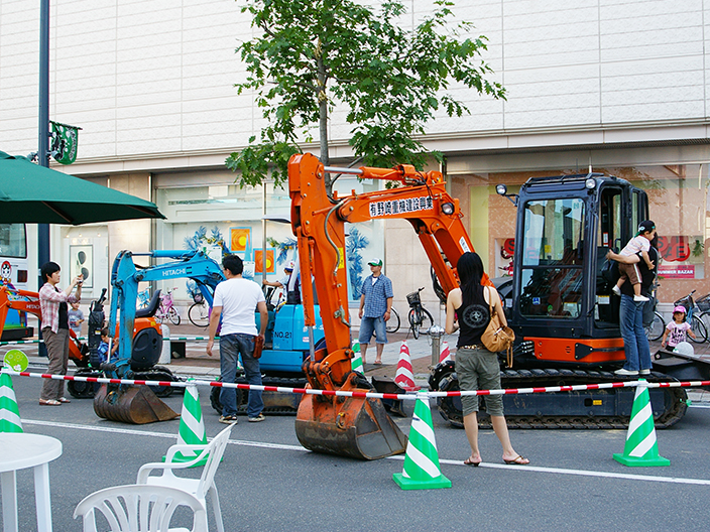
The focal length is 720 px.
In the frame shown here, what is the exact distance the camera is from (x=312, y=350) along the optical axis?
6.91 metres

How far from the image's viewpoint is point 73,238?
24.1 m

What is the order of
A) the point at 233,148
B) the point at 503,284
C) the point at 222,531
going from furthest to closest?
the point at 233,148 > the point at 503,284 > the point at 222,531

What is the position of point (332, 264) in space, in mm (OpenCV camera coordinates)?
(-222, -15, 7105)

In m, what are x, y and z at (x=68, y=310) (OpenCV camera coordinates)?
(-4.11, 0.64, 10.44)

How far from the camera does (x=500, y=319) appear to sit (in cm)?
639

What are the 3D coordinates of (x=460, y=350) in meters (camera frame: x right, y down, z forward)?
(0.94, 0.75, 6.39)

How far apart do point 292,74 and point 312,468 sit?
7.16 metres

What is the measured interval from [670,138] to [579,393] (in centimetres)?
1008

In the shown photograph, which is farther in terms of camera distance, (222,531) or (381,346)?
(381,346)

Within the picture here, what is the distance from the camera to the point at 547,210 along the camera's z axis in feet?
28.9

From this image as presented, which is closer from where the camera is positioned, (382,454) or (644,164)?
(382,454)

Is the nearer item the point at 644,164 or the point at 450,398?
the point at 450,398

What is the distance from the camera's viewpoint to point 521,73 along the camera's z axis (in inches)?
684

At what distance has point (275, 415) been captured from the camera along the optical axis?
30.2 ft

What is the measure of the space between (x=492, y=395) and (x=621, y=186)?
3833 mm

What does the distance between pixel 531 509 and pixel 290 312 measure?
5.19 m

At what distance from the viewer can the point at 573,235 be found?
8635mm

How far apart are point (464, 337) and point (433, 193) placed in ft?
6.64

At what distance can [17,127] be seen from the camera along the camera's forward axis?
77.1 feet

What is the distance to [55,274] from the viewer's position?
10070mm

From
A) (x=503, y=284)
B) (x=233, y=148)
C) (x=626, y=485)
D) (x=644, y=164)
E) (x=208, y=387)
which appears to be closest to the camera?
(x=626, y=485)

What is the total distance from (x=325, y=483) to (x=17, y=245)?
44.1 feet
